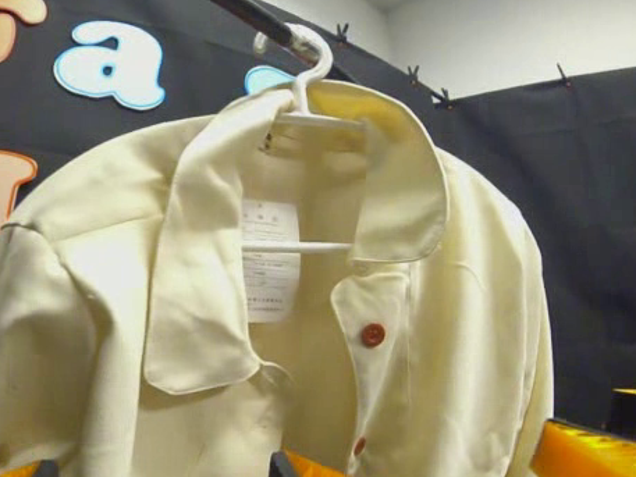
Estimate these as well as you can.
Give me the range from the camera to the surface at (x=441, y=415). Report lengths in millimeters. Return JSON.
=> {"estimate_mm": 287}
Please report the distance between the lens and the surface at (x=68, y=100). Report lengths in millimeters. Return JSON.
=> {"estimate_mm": 705}
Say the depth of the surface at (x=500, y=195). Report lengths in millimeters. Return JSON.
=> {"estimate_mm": 363}
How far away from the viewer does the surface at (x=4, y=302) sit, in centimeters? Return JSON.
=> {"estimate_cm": 17.5}
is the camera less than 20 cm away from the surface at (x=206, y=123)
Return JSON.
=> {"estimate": false}
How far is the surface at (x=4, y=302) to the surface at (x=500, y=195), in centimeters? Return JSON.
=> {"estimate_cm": 37.2}
